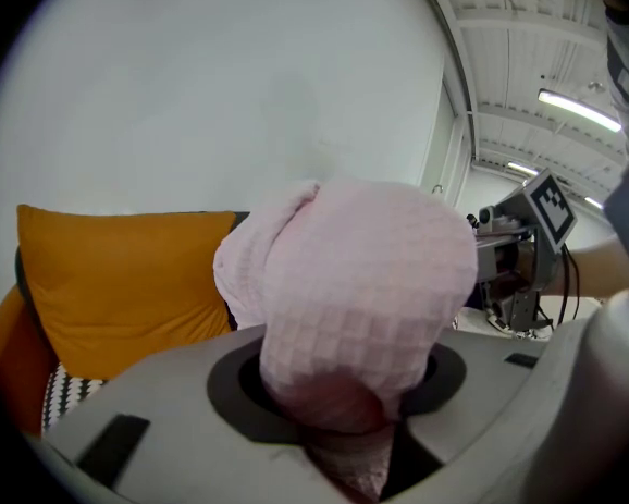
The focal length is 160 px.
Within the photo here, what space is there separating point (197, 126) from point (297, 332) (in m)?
0.586

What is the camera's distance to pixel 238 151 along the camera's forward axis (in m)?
0.459

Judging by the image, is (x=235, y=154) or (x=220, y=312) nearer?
(x=220, y=312)

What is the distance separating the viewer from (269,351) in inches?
2.89

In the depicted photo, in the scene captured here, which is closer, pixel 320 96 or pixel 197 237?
pixel 197 237

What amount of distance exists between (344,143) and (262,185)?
0.422m

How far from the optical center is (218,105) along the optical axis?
13.54 inches

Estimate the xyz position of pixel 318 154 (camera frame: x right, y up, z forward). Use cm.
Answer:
(1.3, 40.9, 61.6)

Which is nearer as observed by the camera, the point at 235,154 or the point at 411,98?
the point at 235,154

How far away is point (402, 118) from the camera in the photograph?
755mm

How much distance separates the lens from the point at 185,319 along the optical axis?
0.950 ft

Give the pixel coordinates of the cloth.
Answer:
[352,302]

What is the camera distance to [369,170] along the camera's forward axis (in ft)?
2.620

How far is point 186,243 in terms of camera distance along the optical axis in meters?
0.290

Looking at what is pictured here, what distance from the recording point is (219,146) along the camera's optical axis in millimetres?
415

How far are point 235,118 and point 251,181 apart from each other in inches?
8.60

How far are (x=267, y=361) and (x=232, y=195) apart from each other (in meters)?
0.566

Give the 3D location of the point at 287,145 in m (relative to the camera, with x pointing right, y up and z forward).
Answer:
(-0.104, 0.399, 0.541)
